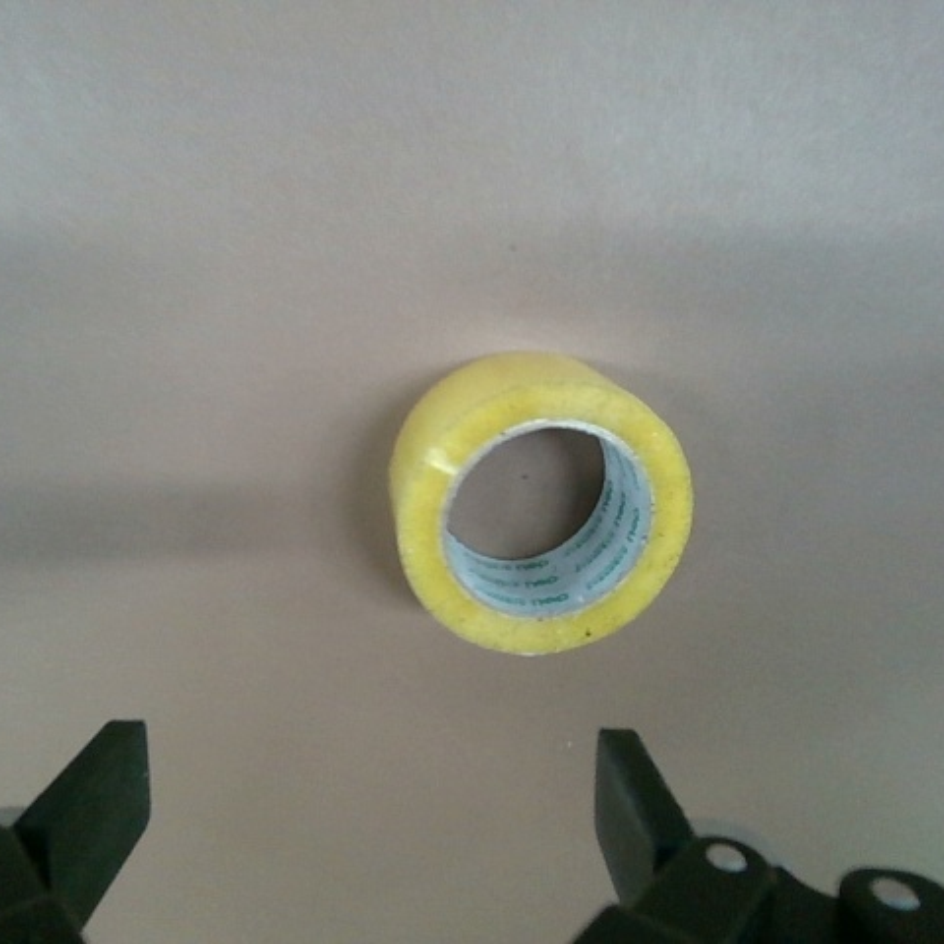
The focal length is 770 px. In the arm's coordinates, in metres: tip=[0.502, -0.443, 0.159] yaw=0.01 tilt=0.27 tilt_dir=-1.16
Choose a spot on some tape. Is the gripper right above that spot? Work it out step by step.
Tape: at (553, 600)
Where the gripper would land: (353, 500)
Offset right in the picture ≈ 0.077 m
Offset up in the picture ≈ -0.034 m
Picture right, in the arm's axes = (cos(yaw), sin(yaw)) = (cos(0.01), sin(0.01)) = (1.000, 0.010)
Picture up, in the arm's axes = (-sin(yaw), cos(yaw)) = (-0.010, 1.000)
Move = offset right × picture right + offset up × picture up = 0.077 × (1.000, 0.010) + (-0.034) × (-0.010, 1.000) = (0.077, -0.033) m
New position = tip + move = (0.502, -0.443) + (0.077, -0.033) = (0.579, -0.476) m
Length of the move = √(0.077² + (-0.033)²) = 0.084 m
Lined up (within 0.02 m)? 0.084 ≥ 0.02, so no
